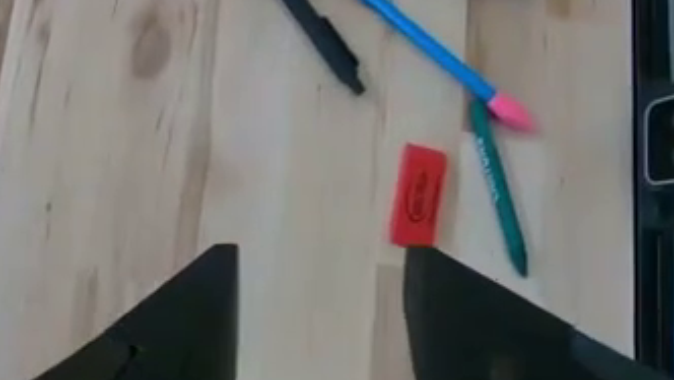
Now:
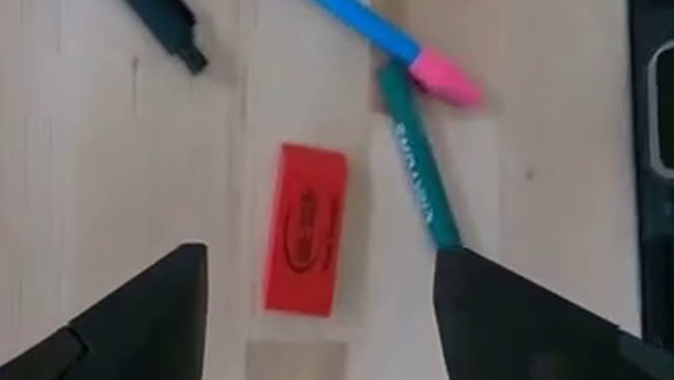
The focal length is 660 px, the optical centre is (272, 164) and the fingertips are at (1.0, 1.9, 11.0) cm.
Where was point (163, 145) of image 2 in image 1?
[334, 137]
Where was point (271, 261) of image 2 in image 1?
[396, 214]
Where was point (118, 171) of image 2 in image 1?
[306, 151]
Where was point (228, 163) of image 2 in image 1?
[373, 152]
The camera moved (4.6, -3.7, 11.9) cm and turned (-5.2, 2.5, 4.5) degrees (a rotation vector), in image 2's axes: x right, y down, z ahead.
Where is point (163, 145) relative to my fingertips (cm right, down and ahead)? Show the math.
In image 1: (334, 137)
Lens distortion: small
With the camera's turn undone = (334, 137) rotated by (5.2, -2.5, -4.5) degrees = (301, 73)
Disparity in x = 301 - 163 = 138 px
Pixels from centre = 301 - 272 = 29 px
Depth = (focal length * move right - pixels from centre * move ahead) / disparity = (660 * 4.6 - 29 * 11.9) / 138 = (3036 - 345.1) / 138 = 2690.9 / 138 = 19.5 cm
Right of the camera = (x - centre x) * depth / focal length = (163 - 272) * 19.5 / 660 = -3.2 cm
Down from the camera = (y - centre y) * depth / focal length = (145 - 164) * 19.5 / 660 = -0.6 cm
From the fingertips = (right, down, depth) - fingertips = (-3.2, -0.6, 19.5) - (1.0, 1.9, 11.0) = (-4.2, -2.5, 8.5) cm
Would closing now pinch that exact spot? no
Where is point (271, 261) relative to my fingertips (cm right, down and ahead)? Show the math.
In image 1: (396, 214)
Lens distortion: small
With the camera's turn undone = (396, 214) rotated by (5.2, -2.5, -4.5) degrees = (367, 145)
Disparity in y = 145 - 261 = -116 px
Pixels from centre = 145 - 164 = -19 px
Depth = (focal length * move down - pixels from centre * move ahead) / disparity = (660 * (-3.7) - (-19) * 11.9) / (-116) = (-2442 - (-226.1)) / (-116) = -2215.9 / (-116) = 19.1 cm
Right of the camera = (x - centre x) * depth / focal length = (271 - 272) * 19.1 / 660 = 0.0 cm
Down from the camera = (y - centre y) * depth / focal length = (261 - 164) * 19.1 / 660 = 2.8 cm
From the fingertips = (right, down, depth) - fingertips = (0.0, 2.8, 19.1) - (1.0, 1.9, 11.0) = (-1.0, 0.9, 8.1) cm
Would closing now pinch that exact spot? no
